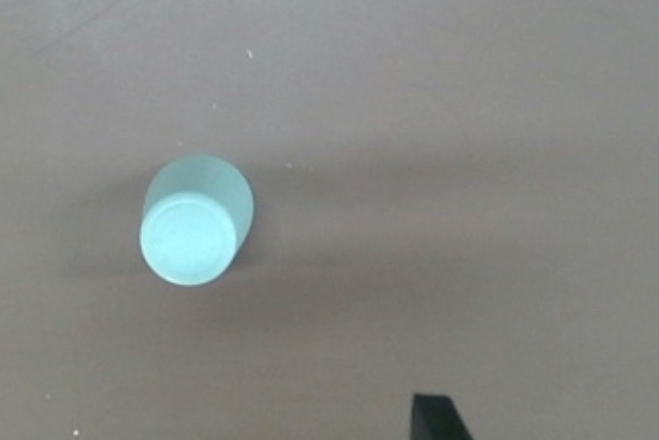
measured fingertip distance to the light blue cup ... 277 mm
